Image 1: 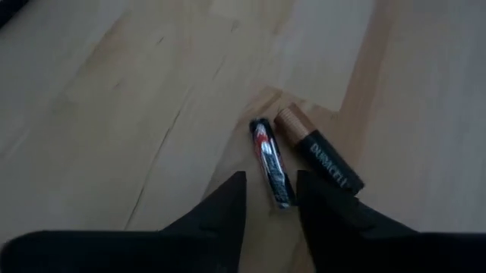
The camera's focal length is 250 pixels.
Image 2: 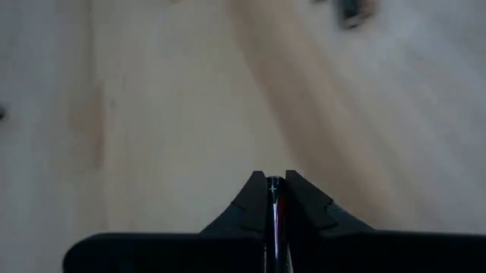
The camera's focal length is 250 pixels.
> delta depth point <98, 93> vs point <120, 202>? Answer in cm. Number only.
3.9
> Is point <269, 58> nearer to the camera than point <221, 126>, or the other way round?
point <221, 126>
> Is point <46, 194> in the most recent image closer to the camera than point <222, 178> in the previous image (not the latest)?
No.
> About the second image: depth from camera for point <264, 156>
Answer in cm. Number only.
14.6
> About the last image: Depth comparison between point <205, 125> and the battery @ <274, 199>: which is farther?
point <205, 125>
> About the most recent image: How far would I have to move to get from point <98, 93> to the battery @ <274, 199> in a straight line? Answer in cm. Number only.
15.5
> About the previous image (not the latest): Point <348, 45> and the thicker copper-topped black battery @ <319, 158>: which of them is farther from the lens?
point <348, 45>
